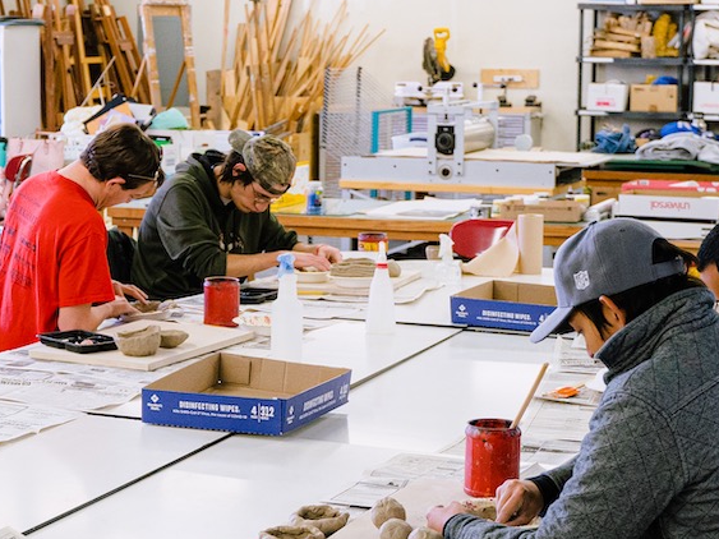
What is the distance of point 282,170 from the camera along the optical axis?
6.18m

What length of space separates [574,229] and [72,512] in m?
5.28

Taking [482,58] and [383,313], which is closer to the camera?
[383,313]

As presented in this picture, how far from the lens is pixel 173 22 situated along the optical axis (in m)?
15.1

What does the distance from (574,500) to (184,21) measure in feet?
41.0

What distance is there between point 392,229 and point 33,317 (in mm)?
3529

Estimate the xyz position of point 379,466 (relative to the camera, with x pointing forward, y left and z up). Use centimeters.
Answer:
(365, -4, -39)

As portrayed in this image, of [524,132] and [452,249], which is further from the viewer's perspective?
[524,132]

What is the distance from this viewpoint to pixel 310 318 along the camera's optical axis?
224 inches

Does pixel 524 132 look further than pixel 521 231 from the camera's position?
Yes

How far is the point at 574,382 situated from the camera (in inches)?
182

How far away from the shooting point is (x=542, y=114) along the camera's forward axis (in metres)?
14.7

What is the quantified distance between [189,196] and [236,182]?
0.18 metres

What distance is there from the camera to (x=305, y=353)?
502 cm

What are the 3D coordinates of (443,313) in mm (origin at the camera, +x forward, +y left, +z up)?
(5840, -256, -138)

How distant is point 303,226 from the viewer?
861 centimetres

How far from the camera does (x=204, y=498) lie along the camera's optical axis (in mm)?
3362

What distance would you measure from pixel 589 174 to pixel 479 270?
4.14 meters

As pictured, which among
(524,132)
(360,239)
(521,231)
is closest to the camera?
(521,231)

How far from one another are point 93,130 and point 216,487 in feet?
21.5

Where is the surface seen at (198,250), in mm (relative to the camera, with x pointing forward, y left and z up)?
(6068, 529, 62)

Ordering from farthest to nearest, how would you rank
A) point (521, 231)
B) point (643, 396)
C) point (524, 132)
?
point (524, 132) > point (521, 231) > point (643, 396)

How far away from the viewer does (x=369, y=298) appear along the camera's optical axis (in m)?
5.68
